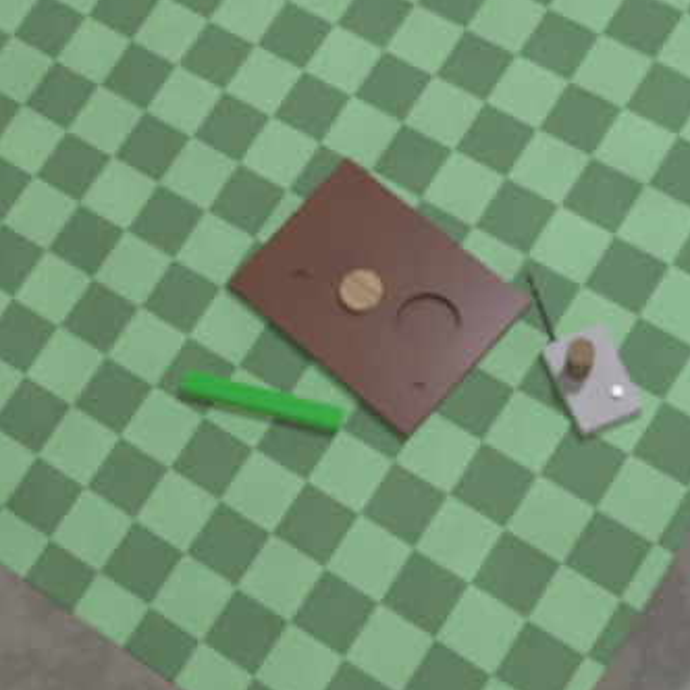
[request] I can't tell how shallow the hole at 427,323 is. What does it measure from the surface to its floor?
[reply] Approximately 0.009 m.
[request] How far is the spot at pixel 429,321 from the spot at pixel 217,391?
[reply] Approximately 0.164 m.
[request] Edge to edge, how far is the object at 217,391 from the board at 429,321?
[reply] Approximately 0.016 m.
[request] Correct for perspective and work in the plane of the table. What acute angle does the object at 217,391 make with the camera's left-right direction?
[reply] Approximately 15 deg.
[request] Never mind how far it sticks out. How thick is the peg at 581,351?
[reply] Approximately 0.019 m.
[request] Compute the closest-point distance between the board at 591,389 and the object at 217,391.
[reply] Approximately 0.148 m.
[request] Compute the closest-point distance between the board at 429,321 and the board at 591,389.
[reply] Approximately 0.029 m.
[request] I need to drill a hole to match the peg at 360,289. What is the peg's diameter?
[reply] Approximately 0.030 m.
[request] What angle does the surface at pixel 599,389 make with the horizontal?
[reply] Approximately 0 deg.
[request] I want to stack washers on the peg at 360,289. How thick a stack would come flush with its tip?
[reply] Approximately 0.009 m.
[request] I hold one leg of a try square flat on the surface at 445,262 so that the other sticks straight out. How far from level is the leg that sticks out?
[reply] Approximately 90 deg.
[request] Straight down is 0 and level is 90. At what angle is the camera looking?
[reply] Approximately 18 deg.
